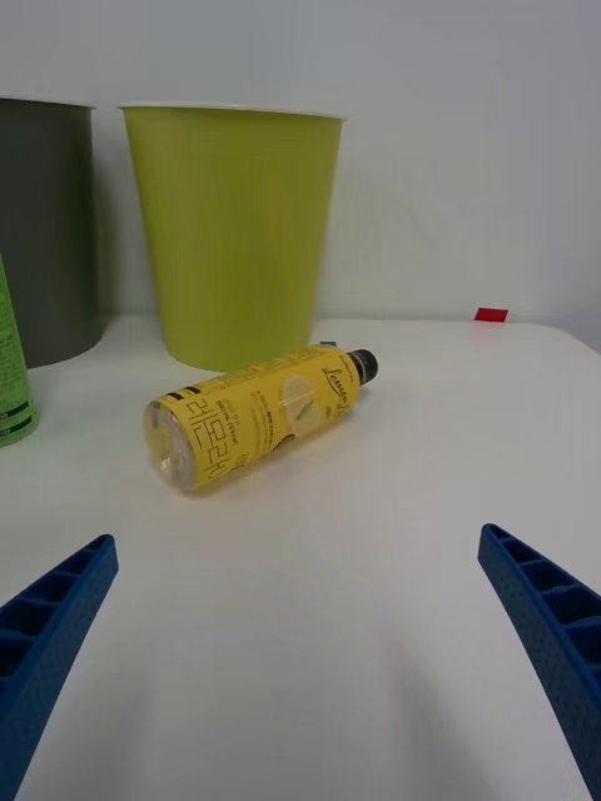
Q1. Which sits closer to the camera, the light green bin at 236,232 or the yellow bottle at 256,417, in this frame?
A1. yellow bottle

Q2. width of the yellow bottle at 256,417 in centimetres? Digits only.
A2. 5.8

Q3. Please give distance of the yellow bottle at 256,417 from the light green bin at 236,232. Measure in centimetres. Digits only.
A3. 18.2

